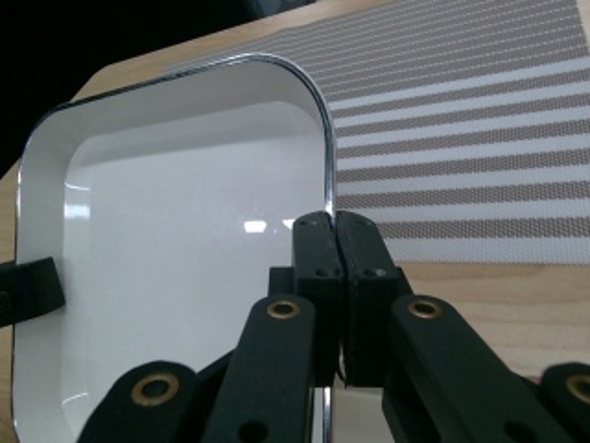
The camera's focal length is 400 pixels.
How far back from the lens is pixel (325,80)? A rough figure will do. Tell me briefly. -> 354 mm from the camera.
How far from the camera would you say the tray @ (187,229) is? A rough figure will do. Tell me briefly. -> It's 171 mm away.
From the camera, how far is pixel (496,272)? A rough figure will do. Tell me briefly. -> I'd say 189 mm.
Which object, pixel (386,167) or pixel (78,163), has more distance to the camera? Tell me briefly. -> pixel (386,167)
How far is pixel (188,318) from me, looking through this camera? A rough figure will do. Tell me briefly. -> It's 161 mm away.
